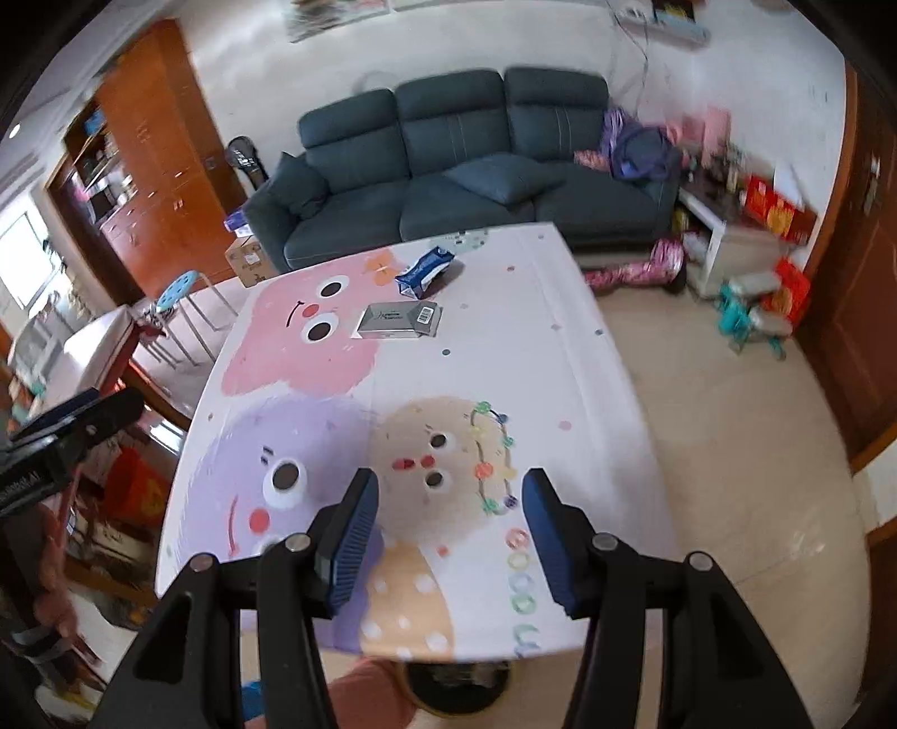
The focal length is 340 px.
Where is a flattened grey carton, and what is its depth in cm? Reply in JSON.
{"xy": [400, 320], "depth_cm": 45.5}
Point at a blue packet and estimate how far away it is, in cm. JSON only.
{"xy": [425, 271], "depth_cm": 48.7}
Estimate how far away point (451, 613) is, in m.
0.255
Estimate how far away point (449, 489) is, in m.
0.329
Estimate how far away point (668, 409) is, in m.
0.996
